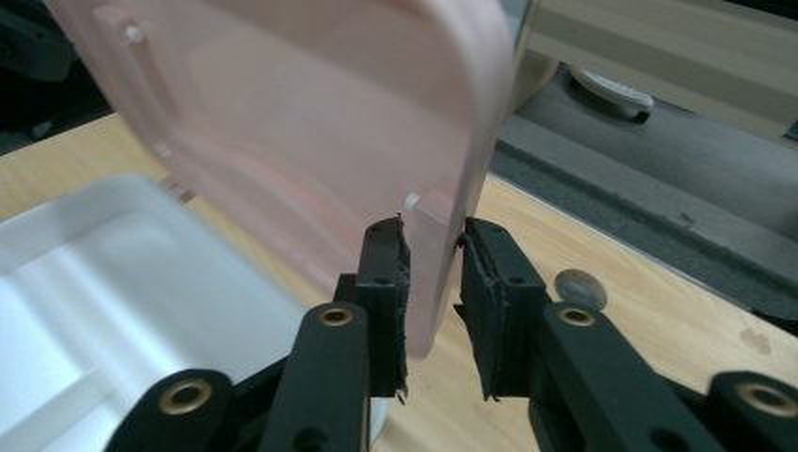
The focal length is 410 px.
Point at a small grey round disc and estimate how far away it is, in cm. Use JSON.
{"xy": [573, 287], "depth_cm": 38.7}
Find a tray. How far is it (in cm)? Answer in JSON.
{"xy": [96, 283], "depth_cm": 32.9}
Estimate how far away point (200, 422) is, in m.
0.05
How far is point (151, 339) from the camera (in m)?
0.30
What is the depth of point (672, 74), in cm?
117.3
